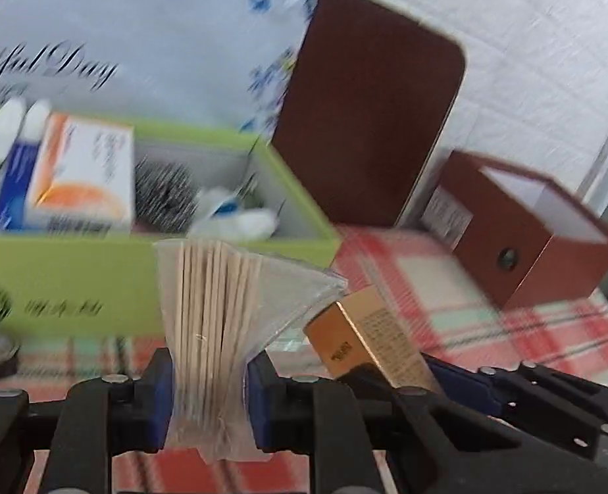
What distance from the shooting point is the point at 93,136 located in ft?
1.057

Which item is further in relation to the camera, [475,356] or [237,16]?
[475,356]

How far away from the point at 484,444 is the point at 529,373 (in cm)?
14.4

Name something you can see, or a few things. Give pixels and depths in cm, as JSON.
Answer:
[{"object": "steel scourer", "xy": [165, 196], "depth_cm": 31.0}, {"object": "green box", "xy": [112, 281], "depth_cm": 26.7}, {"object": "gold carton", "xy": [376, 341], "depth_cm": 19.2}, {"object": "orange-white packet", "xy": [83, 183], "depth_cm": 28.0}, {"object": "brown open box", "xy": [527, 242], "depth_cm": 50.1}]

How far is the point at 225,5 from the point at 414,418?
13.96 inches

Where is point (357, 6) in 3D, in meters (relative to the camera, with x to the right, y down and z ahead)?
(0.056, -0.216, 0.406)

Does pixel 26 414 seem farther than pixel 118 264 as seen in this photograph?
No

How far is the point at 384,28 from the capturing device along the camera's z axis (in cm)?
43.2

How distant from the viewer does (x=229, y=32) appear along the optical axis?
0.368 m

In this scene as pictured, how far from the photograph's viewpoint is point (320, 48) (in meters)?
0.417

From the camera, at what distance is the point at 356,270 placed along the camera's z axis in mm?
481

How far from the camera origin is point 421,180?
0.610 m

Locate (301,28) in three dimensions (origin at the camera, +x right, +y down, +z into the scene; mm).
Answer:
(3, -188, 395)

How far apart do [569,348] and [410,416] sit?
56.7 cm

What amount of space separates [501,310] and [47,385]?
18.63 inches

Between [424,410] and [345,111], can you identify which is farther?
[345,111]

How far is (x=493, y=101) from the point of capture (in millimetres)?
592

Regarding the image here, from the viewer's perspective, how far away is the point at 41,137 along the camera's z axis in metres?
0.320
